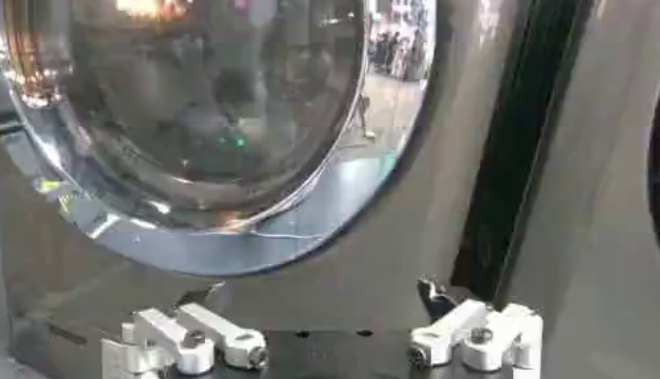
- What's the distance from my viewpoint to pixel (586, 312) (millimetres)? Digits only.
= 460
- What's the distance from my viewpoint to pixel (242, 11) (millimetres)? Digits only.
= 482
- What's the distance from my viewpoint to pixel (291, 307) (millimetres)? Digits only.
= 550
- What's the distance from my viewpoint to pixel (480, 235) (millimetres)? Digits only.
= 501
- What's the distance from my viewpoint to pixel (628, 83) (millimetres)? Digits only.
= 413
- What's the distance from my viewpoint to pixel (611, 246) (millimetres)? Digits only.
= 440
